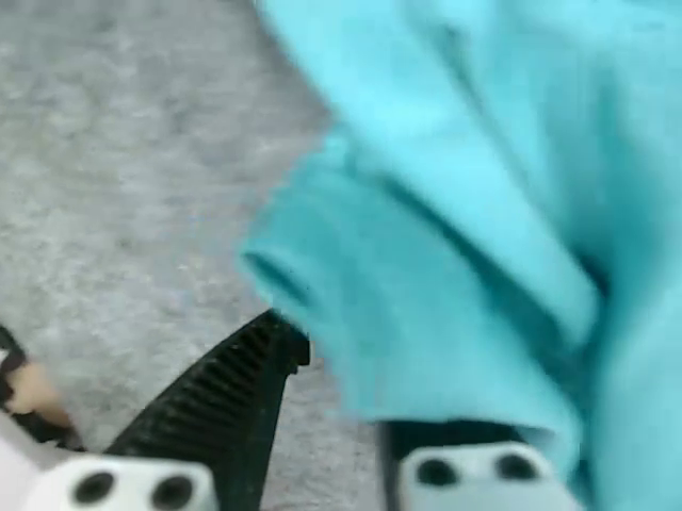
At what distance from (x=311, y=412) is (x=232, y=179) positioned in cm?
7.5

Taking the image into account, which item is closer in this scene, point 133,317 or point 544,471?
point 544,471

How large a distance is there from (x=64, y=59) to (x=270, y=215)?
0.053 metres

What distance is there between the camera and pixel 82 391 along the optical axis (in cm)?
15.1

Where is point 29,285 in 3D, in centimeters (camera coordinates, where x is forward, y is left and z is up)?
(13.3, 8.4, -1.0)

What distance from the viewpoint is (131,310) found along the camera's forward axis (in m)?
0.133

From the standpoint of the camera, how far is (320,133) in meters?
0.100

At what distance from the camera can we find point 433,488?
0.072m

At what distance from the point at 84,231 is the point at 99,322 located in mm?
29

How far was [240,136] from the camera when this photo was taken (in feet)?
0.341

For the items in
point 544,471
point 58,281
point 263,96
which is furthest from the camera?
point 58,281

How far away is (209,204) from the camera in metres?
0.113

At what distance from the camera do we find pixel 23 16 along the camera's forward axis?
0.097 m

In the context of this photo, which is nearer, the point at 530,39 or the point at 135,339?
the point at 530,39

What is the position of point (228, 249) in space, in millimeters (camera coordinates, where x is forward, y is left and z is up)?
(119, 26, 0)

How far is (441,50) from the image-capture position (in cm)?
8.8

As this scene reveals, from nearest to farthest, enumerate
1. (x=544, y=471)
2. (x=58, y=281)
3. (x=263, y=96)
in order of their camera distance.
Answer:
(x=544, y=471)
(x=263, y=96)
(x=58, y=281)

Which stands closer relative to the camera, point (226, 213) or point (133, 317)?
point (226, 213)

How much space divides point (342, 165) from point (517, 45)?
39 mm

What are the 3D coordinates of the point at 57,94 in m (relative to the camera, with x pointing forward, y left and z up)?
(0.104, 0.060, 0.033)

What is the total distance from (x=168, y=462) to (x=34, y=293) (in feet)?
0.272

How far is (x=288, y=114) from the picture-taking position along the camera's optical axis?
10.0 centimetres
